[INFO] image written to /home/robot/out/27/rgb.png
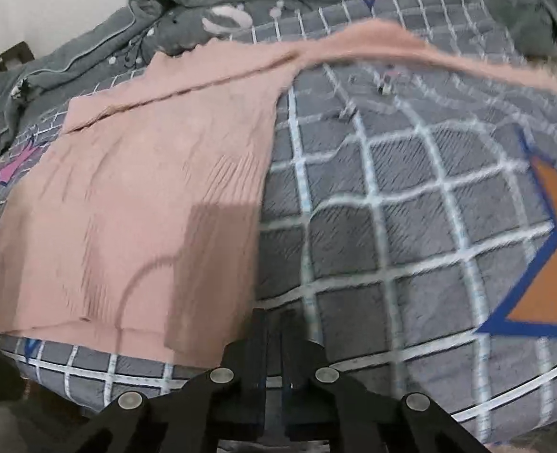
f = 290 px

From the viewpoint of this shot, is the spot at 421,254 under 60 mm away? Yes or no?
No.
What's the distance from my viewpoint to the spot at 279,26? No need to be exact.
Approx. 427 mm.
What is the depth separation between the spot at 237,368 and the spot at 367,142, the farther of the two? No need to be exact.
Approx. 80 mm.
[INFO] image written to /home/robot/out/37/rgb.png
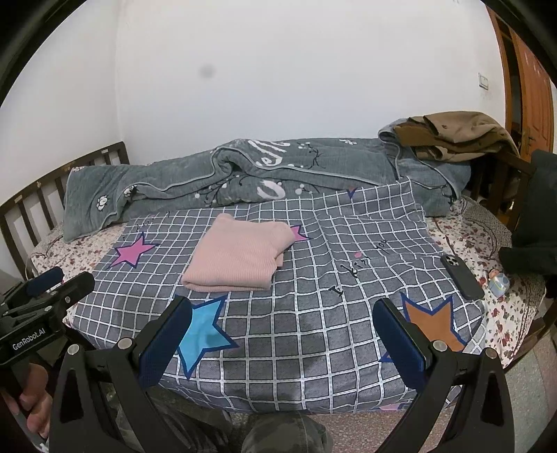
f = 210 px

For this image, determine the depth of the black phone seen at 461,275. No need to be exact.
Approx. 357 mm.
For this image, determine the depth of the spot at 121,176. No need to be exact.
Approx. 779 mm.
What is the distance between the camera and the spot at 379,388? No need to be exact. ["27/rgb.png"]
Approx. 108 mm.
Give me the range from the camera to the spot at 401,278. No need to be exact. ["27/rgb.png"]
Approx. 124 mm.
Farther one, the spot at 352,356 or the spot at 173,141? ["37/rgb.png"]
The spot at 173,141.
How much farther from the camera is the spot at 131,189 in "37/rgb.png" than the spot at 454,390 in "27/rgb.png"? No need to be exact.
563 mm.
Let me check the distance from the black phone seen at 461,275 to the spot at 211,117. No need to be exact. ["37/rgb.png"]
Approx. 1213 mm.
